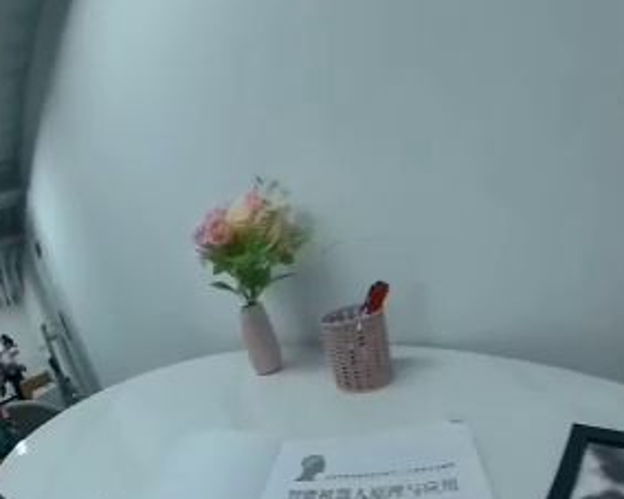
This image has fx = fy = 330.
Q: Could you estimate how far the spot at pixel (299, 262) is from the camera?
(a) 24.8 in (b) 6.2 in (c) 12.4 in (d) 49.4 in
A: a
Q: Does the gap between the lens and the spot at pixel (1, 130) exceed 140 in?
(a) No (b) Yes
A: a
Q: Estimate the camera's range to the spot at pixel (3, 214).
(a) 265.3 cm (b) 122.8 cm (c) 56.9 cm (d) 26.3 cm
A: a
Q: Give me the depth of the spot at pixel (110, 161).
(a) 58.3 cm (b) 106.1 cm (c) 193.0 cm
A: b
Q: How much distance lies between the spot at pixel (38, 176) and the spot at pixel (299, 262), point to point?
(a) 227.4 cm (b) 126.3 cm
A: a
